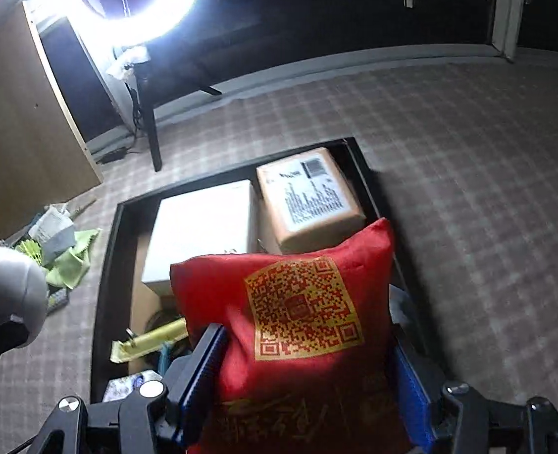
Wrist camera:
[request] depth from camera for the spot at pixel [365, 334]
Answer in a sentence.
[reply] The range from the camera to the spot at pixel [365, 334] is 3.6 in.
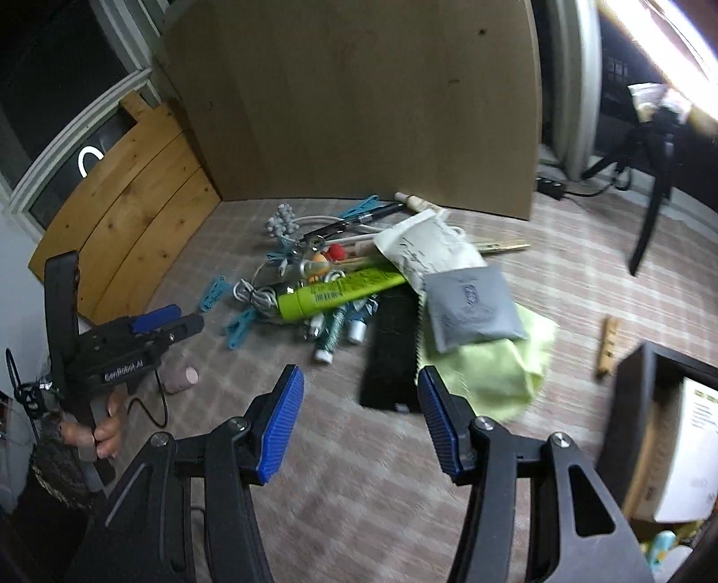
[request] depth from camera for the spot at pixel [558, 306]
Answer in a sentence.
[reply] The range from the camera to the spot at pixel [558, 306] is 8.1 in.
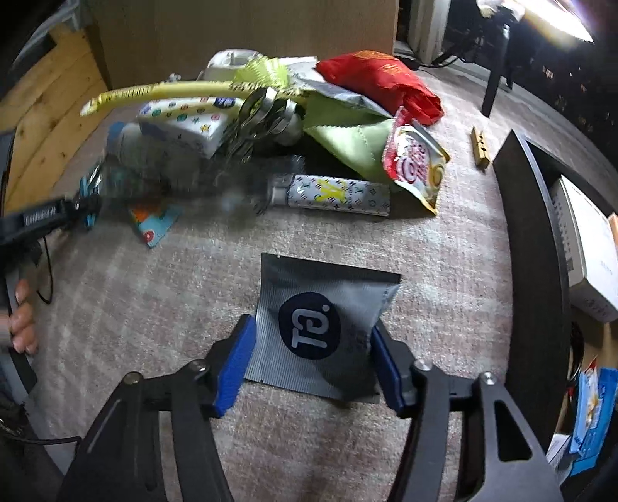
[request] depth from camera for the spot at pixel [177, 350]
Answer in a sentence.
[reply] The range from the camera to the spot at pixel [177, 350] is 4.9 in.
